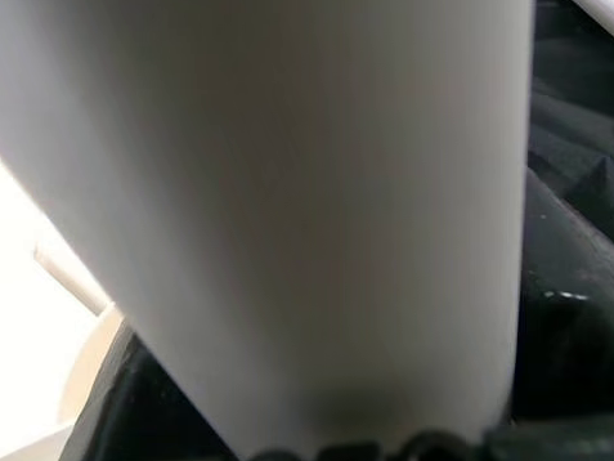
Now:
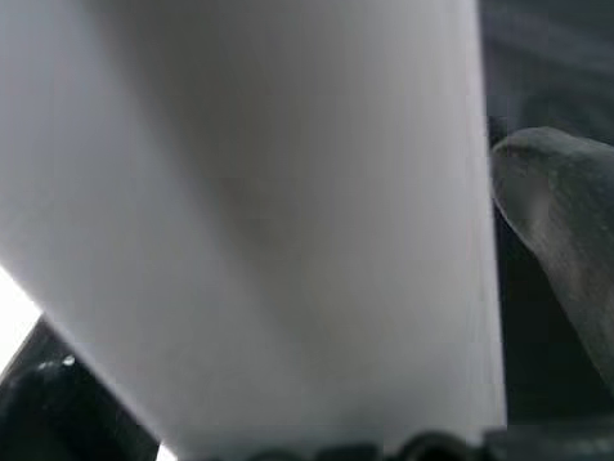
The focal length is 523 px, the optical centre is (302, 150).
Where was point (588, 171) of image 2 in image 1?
on the gripper
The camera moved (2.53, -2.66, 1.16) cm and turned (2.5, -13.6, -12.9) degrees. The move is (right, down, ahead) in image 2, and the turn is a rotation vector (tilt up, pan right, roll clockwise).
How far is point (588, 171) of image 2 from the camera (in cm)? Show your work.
Same point in image 1: it moves with the camera, so can't triangulate
Depth by eye ≈ 7.3 cm
